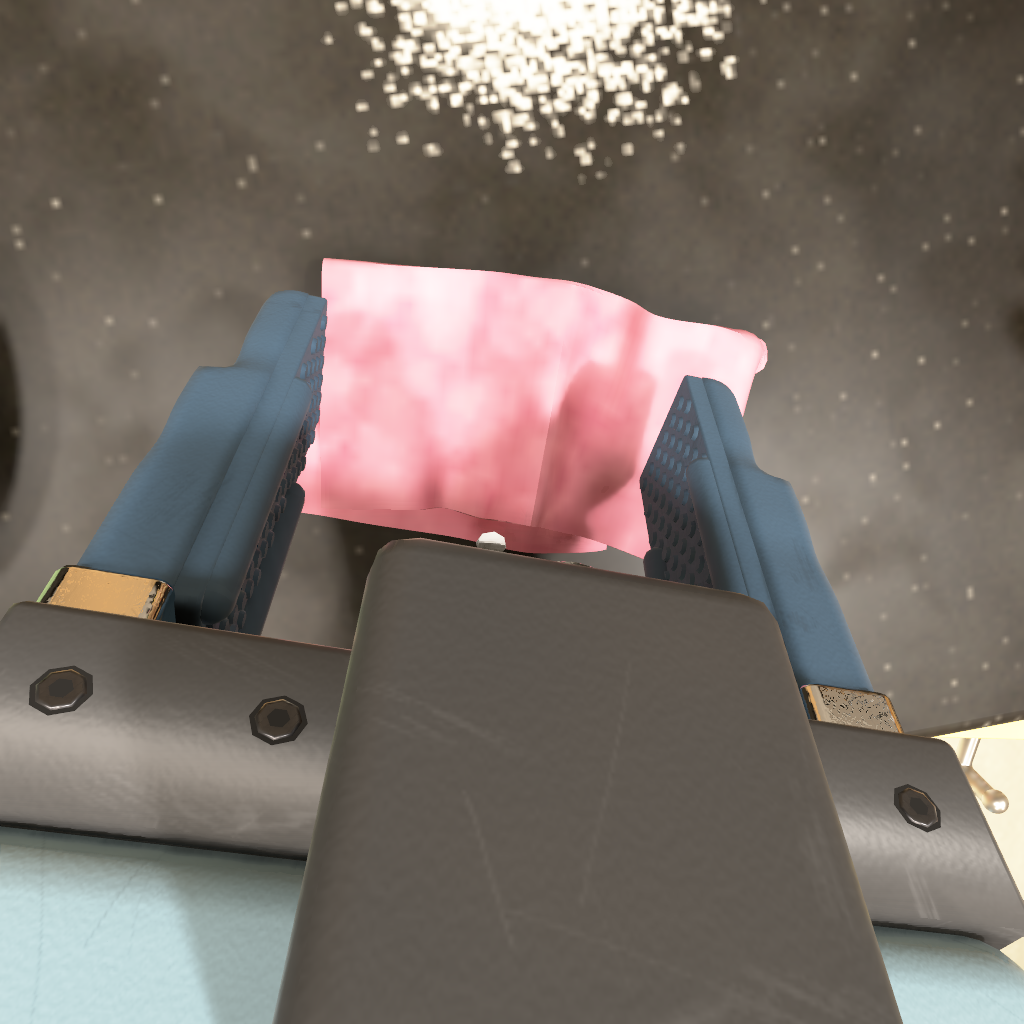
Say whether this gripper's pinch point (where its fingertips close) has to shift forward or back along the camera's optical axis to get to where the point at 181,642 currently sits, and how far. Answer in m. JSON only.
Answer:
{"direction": "back", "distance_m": 0.086}

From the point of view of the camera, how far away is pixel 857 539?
0.199 metres

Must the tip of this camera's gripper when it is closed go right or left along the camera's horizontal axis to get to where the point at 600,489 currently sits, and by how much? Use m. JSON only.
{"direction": "right", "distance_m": 0.024}

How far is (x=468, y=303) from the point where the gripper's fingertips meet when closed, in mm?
32

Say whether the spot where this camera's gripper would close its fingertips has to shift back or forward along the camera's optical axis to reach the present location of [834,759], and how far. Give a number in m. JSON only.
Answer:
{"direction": "back", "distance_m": 0.079}

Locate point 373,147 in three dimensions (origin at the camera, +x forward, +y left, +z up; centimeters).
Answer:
(17.5, 3.1, 8.2)

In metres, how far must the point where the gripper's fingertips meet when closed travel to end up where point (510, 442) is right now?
0.021

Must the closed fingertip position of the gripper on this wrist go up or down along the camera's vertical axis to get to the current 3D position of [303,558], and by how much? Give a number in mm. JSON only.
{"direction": "down", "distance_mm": 34}

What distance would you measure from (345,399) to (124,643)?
0.374 feet

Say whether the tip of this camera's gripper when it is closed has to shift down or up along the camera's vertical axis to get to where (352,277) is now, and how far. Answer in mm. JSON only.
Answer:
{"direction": "up", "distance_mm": 27}

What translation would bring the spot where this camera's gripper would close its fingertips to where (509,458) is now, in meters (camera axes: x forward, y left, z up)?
(0.019, -0.002, -0.011)

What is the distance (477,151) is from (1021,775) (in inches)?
50.88

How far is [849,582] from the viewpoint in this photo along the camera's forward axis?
0.655ft

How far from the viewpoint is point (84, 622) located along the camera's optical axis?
2.75 inches

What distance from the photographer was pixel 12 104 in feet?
0.543

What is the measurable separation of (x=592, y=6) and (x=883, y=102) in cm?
7.3

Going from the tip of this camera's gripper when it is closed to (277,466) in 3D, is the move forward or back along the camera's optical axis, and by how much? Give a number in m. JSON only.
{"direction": "back", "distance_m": 0.049}

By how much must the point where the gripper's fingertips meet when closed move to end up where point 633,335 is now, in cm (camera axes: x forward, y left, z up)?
(1.5, -3.0, 1.6)

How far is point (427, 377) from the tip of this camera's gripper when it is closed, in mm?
29

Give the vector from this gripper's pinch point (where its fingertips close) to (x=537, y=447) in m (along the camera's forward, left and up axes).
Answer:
(0.015, -0.009, -0.009)
